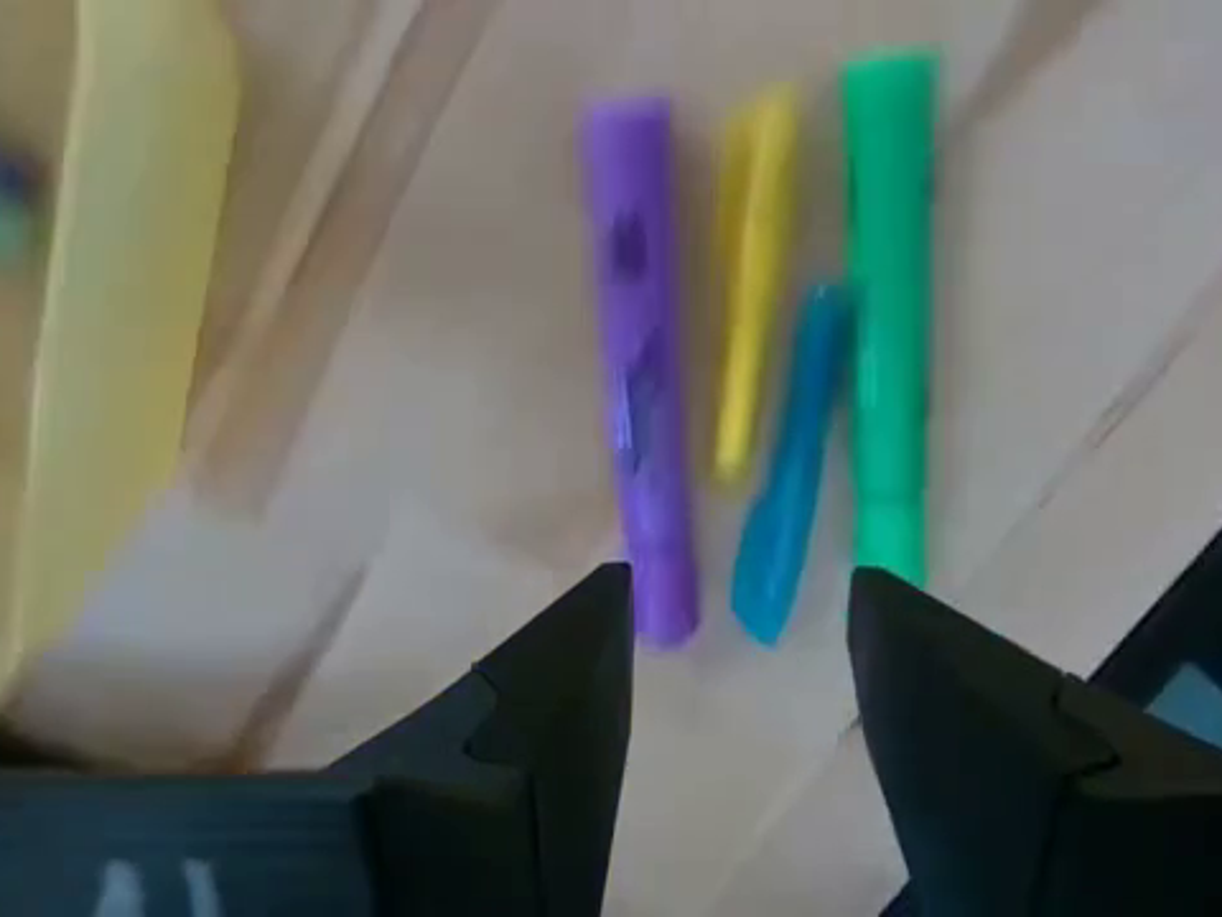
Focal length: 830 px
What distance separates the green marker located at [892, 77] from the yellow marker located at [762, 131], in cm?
2.7 centimetres or so.
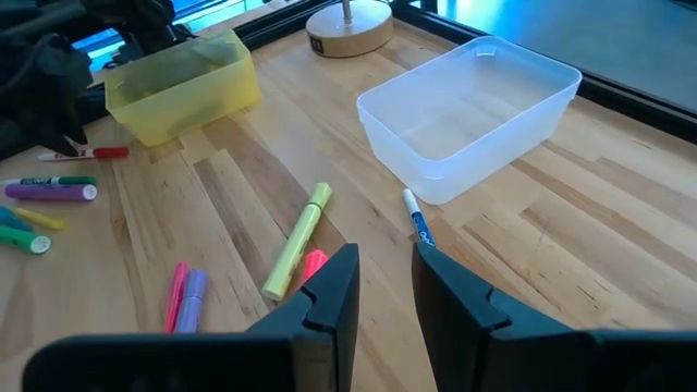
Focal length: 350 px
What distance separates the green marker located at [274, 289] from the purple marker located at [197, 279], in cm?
7.4 centimetres or so.
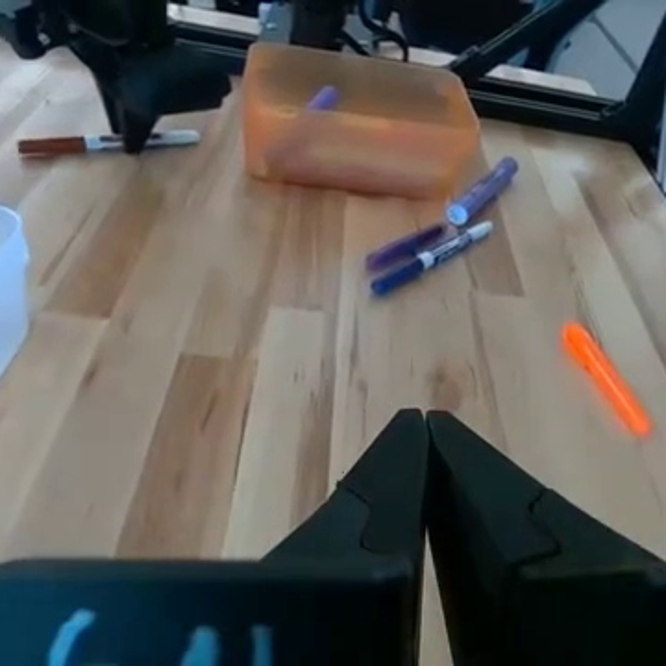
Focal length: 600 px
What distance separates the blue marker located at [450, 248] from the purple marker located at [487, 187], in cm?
10.0 centimetres or so.
